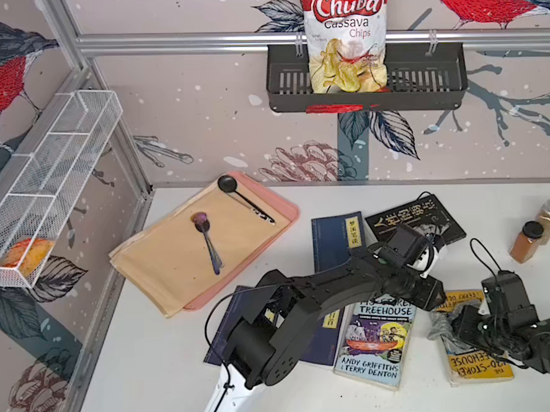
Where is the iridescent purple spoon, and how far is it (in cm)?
(201, 222), 113.6 cm
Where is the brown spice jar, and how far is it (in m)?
(525, 244), 1.017 m
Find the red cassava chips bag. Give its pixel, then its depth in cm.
(348, 28), 83.1 cm
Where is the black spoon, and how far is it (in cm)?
(227, 184), 121.4 cm
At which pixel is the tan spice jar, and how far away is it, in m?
(549, 214), 1.030 m
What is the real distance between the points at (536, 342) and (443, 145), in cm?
68.9
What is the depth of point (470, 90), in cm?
109.8
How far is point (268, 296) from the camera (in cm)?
59.0
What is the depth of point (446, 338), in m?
0.885
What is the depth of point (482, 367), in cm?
88.0
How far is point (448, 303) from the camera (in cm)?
97.0
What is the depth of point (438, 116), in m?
1.151
